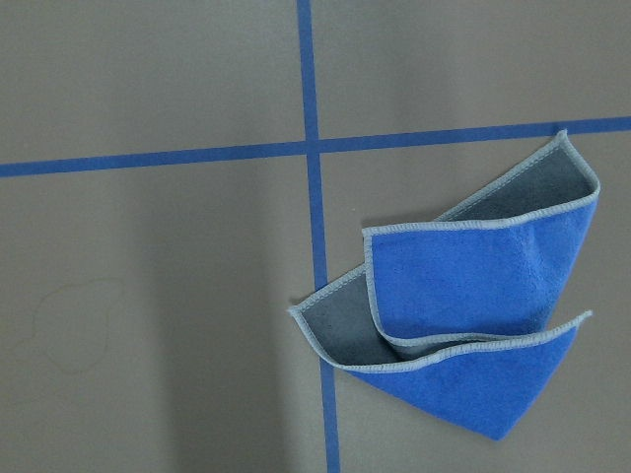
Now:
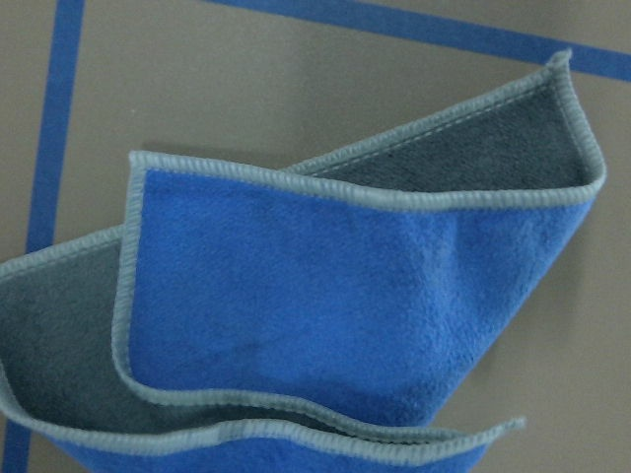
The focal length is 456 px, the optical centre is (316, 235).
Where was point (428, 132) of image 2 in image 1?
[503, 184]
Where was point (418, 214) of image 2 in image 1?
[514, 227]
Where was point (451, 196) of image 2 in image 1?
[527, 215]
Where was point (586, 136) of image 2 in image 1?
[585, 167]
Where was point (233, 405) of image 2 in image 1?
[440, 342]
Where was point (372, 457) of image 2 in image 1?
[521, 345]
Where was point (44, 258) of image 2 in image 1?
[327, 291]
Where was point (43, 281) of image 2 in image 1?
[328, 302]
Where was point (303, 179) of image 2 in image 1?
[453, 223]
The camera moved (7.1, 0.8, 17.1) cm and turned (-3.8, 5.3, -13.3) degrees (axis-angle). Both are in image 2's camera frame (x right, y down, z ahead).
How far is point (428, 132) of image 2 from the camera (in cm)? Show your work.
Match in image 1: (503, 184)
Lens distortion: small
With the camera's turn undone = (503, 184) rotated by (3.8, -5.3, 13.3) degrees = (467, 194)
Parallax in y = 194 - 132 = 62 px
Pixels from centre = 194 - 235 = -41 px
Depth = (focal length * move down - pixels from centre * move ahead) / parallax = (456 * 0.8 - (-41) * 17.1) / 62 = (364.8 - (-701.1)) / 62 = 1065.9 / 62 = 17.2 cm
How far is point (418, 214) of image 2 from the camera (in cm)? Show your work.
Match in image 1: (514, 227)
Lens distortion: small
With the camera's turn undone = (514, 227) rotated by (3.8, -5.3, 13.3) degrees = (466, 237)
Parallax in x = 466 - 418 = 48 px
Pixels from centre = 466 - 316 = 150 px
Depth = (focal length * move right - pixels from centre * move ahead) / parallax = (456 * 7.1 - 150 * 17.1) / 48 = (3237.6 - 2565) / 48 = 672.6 / 48 = 14.0 cm
